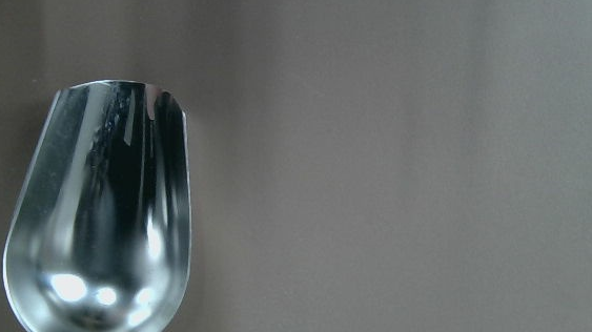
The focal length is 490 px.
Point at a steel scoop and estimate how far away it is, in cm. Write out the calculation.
Pixel: (98, 251)
Endpoints: (3, 273), (188, 273)
Size in pixels = 188 - 3 = 185 px
Real size ~ 9.5 cm
Depth = focal length * real size / size in pixels = 490 * 9.5 / 185 = 25.2 cm
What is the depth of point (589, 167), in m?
0.272
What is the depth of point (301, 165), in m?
0.278
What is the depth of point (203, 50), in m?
0.269
